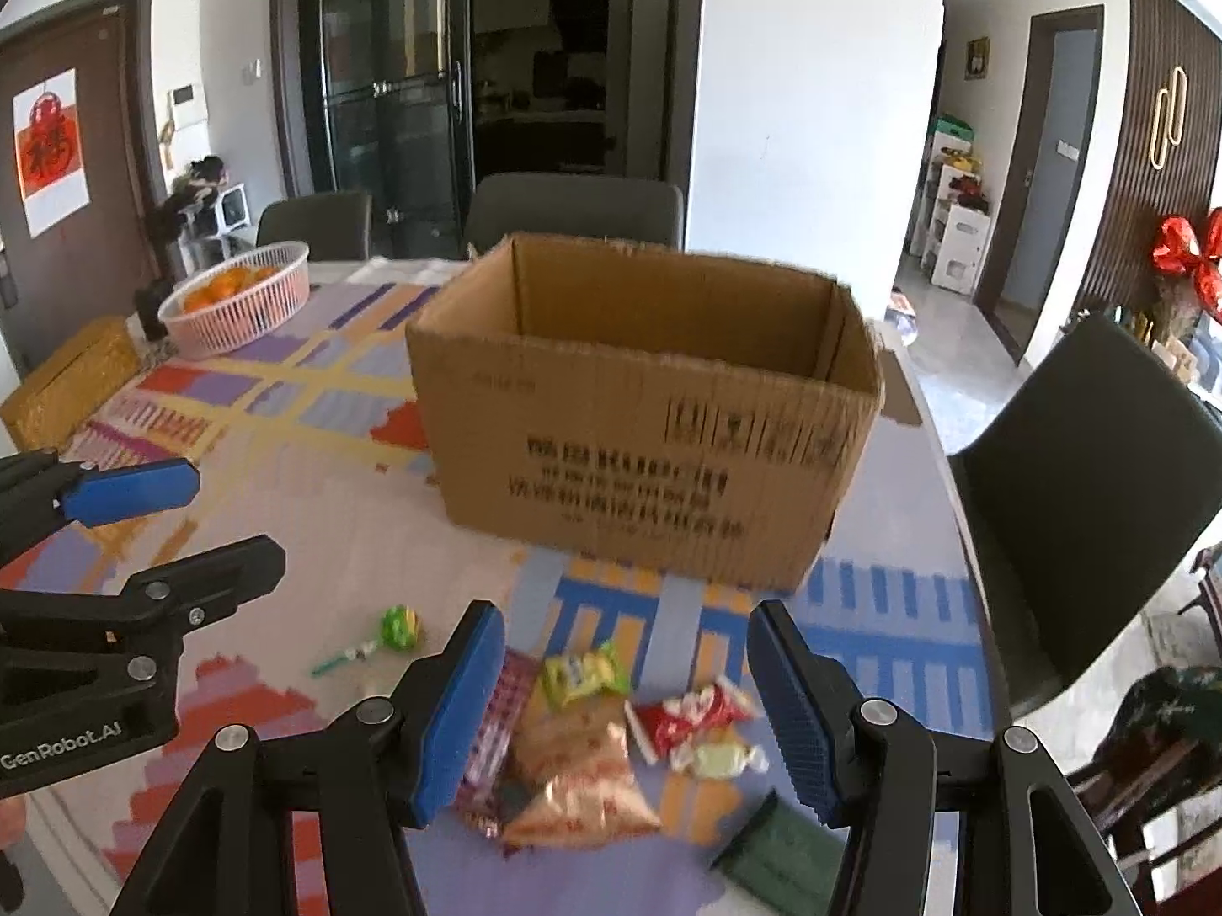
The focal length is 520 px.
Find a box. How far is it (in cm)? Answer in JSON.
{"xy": [644, 430], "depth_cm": 24.0}
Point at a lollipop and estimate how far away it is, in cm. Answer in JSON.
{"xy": [383, 636], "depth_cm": 25.8}
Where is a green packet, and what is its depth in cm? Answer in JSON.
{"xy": [775, 851], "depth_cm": 18.3}
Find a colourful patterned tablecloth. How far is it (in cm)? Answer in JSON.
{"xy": [282, 413], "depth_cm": 43.1}
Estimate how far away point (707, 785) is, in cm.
21.9
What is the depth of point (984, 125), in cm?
236.1
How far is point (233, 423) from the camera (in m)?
0.421
